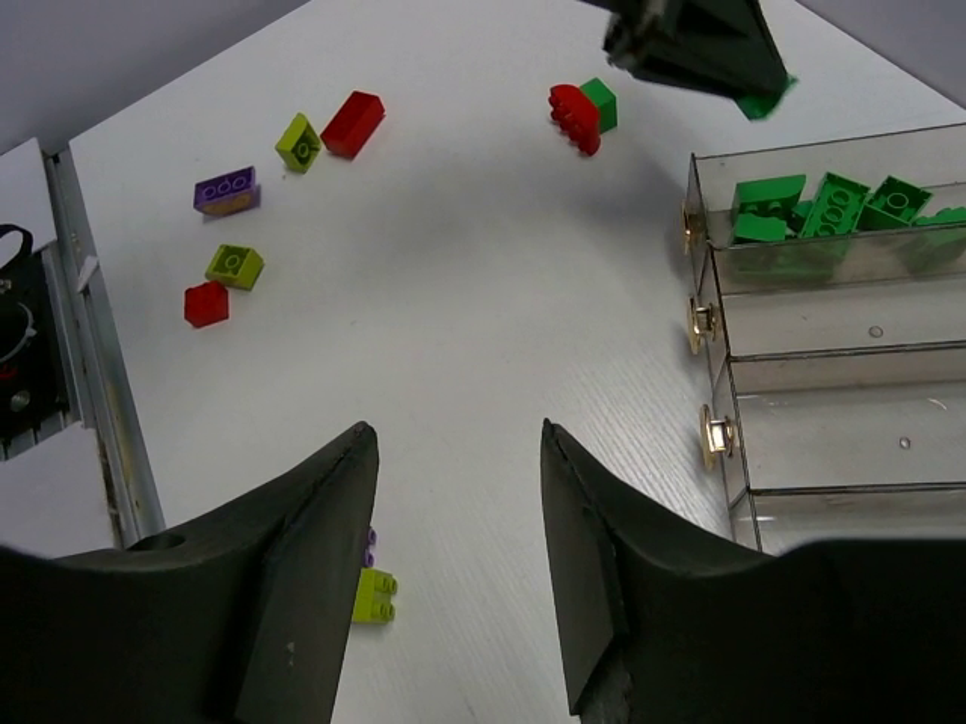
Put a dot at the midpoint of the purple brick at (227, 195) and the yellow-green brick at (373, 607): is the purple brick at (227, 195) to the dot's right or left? left
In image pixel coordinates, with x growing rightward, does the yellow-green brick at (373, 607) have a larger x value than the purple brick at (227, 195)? yes
